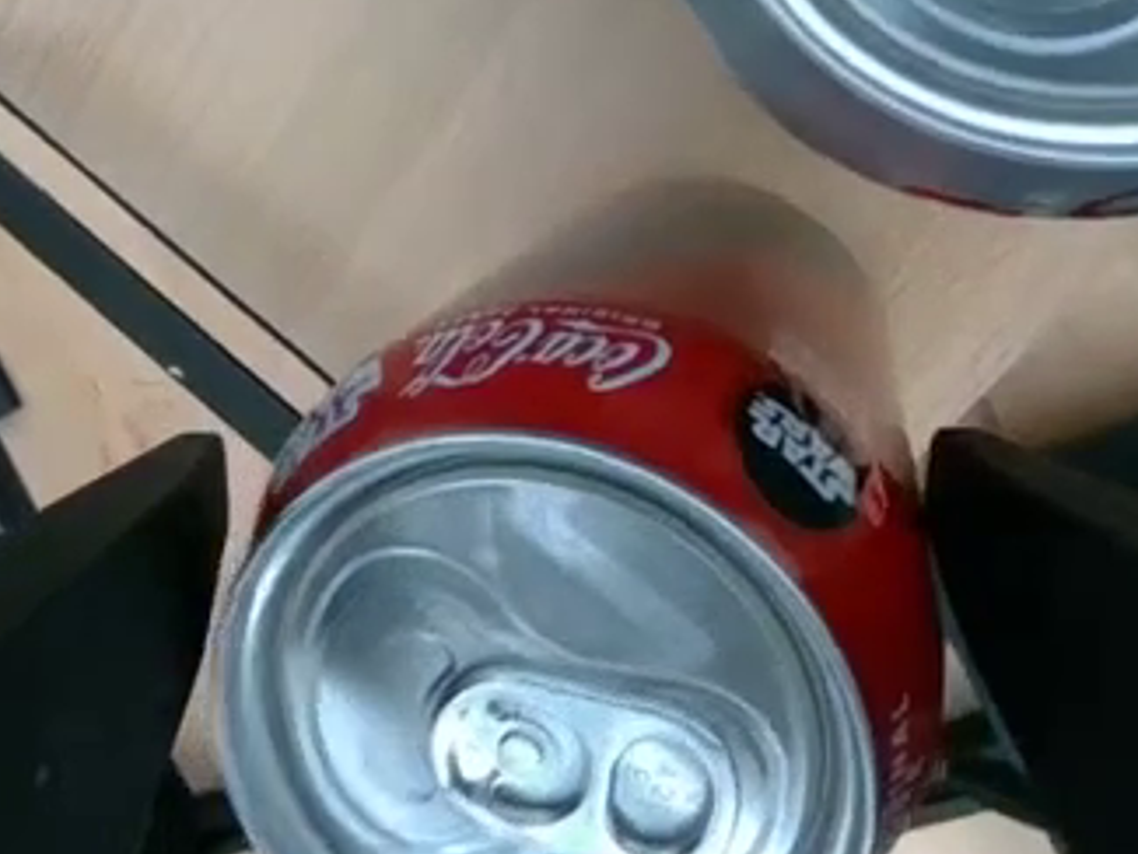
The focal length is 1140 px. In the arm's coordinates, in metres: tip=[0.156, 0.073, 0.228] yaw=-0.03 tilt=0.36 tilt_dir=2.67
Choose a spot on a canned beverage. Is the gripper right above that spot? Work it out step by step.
Canned beverage: pixel (579, 642)
Spot straight below the gripper: (589, 470)
Gap right in the image ≈ 0.005 m
Gap up in the image ≈ -0.003 m
Image right, in the arm's axes = (cos(yaw), sin(yaw)) = (cos(-0.03), sin(-0.03)) = (1.000, -0.030)
Image up, in the arm's axes = (-sin(yaw), cos(yaw)) = (0.030, 1.000)
Move = gap right · image right + gap up · image up = 0.005 · (1.000, -0.030) + (-0.003) · (0.030, 1.000) = (0.005, -0.003) m
Goal = tip + move = (0.156, 0.073) + (0.005, -0.003) = (0.161, 0.070) m
Distance to move = √(0.005² + (-0.003)²) = 0.006 m
Lined up (within 0.02 m)? 0.006 < 0.02, so yes
